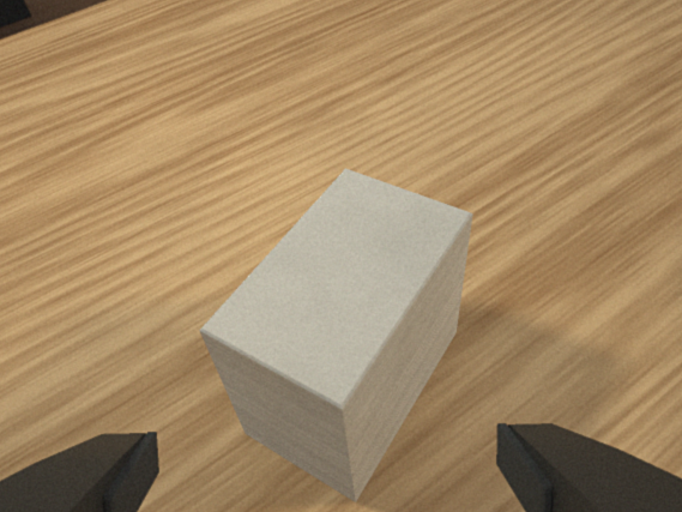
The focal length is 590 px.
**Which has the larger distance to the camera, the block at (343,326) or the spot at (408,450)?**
The spot at (408,450) is deeper.

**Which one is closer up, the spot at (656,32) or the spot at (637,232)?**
It's the spot at (637,232).

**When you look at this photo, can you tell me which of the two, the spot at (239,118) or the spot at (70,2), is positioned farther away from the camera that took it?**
That's the spot at (70,2).

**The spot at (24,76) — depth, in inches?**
10.9 inches or so.

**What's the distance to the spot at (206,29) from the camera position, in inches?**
Estimated at 11.6 inches.

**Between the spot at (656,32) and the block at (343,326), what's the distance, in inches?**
About 9.1 inches.

